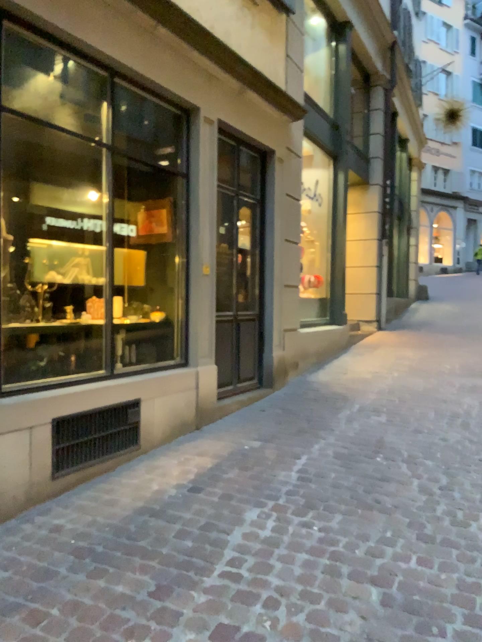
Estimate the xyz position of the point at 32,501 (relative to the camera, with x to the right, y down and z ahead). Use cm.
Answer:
(-110, 99, 285)

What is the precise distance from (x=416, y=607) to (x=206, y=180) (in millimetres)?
3223

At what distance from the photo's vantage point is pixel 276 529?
2596mm

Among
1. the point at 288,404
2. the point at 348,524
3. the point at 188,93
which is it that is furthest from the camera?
the point at 288,404

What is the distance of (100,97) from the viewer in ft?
11.3

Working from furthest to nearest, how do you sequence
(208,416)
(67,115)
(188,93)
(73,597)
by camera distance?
(208,416) → (188,93) → (67,115) → (73,597)

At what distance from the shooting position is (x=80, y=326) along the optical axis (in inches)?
144

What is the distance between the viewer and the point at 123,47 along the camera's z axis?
3391mm

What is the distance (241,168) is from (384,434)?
253 cm

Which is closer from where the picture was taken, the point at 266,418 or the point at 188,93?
the point at 188,93

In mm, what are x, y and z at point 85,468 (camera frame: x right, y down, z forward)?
(-921, 924, 3215)

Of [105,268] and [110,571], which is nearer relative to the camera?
[110,571]

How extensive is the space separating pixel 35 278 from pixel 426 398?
136 inches

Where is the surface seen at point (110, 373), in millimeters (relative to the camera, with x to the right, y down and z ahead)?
(-843, 389, 3512)

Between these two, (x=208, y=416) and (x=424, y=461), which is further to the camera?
(x=208, y=416)

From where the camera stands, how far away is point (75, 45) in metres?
3.14

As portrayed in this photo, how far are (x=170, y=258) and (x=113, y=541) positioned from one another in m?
2.41

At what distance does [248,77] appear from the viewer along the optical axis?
4598 millimetres

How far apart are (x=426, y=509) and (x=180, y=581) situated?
1353 millimetres

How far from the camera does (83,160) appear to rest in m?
3.53

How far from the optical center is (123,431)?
3.48 metres

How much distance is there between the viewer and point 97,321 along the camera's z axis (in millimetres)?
3502

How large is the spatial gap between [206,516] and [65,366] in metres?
1.37
